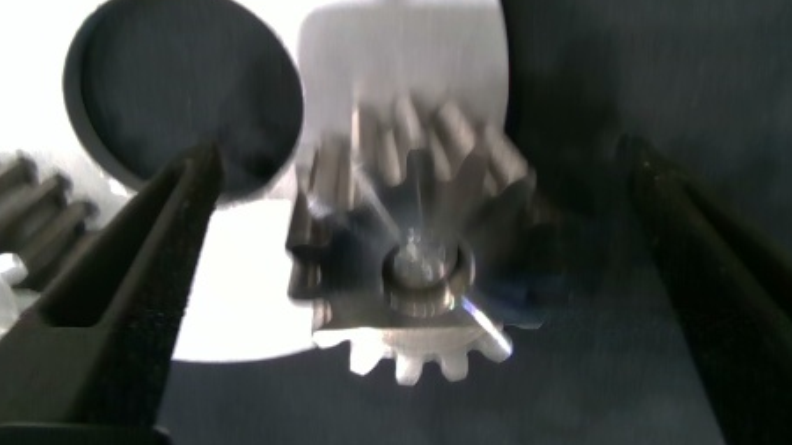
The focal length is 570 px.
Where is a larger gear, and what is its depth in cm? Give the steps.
Position in the image: (416, 192)
Edges: (292, 224), (513, 255)
Apparent size = √((513 - 292)² + (255 - 224)²) = 223 px
Real size ≈ 4.0 cm
Depth = focal length × real size / apparent size = 570 × 4.0 / 223 = 10.2 cm
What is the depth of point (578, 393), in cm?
17.4
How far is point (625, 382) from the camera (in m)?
0.17
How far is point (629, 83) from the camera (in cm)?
13.7
